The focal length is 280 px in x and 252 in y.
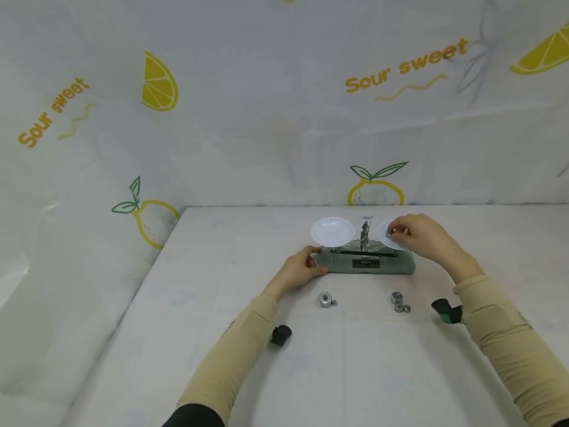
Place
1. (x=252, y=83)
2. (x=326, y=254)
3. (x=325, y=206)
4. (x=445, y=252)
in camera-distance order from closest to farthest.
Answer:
(x=445, y=252), (x=252, y=83), (x=326, y=254), (x=325, y=206)

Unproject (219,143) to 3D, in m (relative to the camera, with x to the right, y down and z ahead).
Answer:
(-0.134, -0.160, 0.577)

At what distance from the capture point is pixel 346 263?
55.7 centimetres

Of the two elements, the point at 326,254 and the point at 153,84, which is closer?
the point at 153,84

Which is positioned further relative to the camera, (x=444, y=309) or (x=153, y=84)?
(x=153, y=84)

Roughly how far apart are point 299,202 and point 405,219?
0.316 metres

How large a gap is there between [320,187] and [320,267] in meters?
0.211

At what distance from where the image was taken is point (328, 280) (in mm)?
563

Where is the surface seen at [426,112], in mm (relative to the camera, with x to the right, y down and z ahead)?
(236, -185, 452)

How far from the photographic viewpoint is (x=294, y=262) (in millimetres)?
527

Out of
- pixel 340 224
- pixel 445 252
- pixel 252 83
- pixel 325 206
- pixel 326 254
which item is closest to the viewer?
pixel 445 252

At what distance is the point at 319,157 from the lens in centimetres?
57.0

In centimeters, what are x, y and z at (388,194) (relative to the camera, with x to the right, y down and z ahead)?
(24.7, -4.8, 64.5)

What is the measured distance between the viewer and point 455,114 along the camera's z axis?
1.483 ft

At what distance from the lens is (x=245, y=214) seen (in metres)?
0.759

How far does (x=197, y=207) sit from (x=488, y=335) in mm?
710

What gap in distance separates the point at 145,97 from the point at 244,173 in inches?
9.64

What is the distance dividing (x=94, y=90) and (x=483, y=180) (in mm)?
781

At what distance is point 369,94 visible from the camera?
0.434 metres

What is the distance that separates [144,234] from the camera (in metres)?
0.679

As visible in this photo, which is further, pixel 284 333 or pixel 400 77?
pixel 284 333

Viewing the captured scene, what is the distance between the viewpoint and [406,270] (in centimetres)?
53.7

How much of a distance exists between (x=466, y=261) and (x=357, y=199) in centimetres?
32.6
